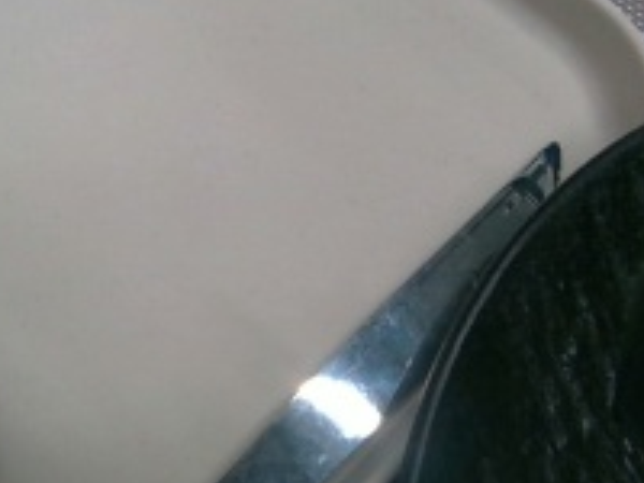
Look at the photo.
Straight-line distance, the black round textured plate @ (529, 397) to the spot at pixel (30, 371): 9 centimeters.
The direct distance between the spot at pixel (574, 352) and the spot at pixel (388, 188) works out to 5 centimeters.
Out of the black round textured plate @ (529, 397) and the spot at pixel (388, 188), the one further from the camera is the spot at pixel (388, 188).
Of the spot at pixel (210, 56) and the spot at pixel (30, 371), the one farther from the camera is the spot at pixel (210, 56).
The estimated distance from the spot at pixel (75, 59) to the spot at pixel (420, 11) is 8 centimeters.
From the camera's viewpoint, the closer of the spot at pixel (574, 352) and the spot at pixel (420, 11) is the spot at pixel (574, 352).
